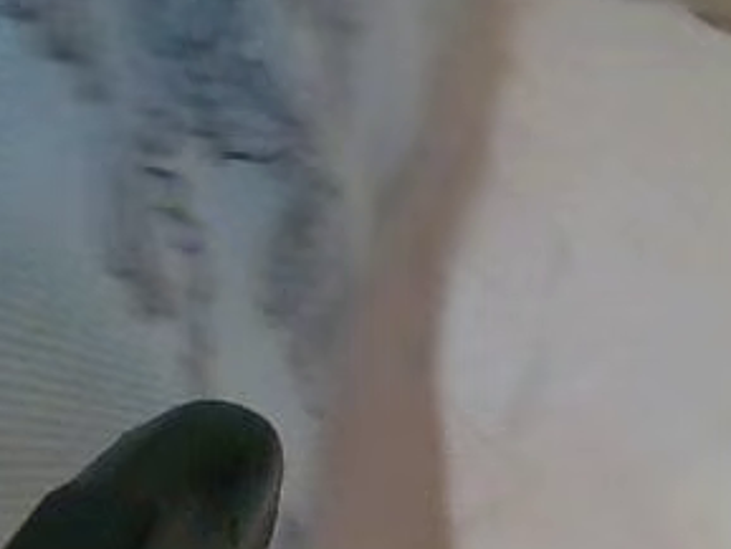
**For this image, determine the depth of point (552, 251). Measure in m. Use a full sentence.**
The distance between the lens and point (552, 251) is 0.622 meters.

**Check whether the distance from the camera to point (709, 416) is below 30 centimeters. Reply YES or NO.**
NO

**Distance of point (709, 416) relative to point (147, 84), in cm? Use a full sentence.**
The segment joining point (147, 84) and point (709, 416) has a length of 37.3 centimeters.

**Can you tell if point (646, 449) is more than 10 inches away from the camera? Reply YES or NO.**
YES

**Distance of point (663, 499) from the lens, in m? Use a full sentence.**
From the lens, point (663, 499) is about 0.426 meters away.

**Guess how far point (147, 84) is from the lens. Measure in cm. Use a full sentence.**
In this image, the depth of point (147, 84) is roughly 18.4 centimeters.

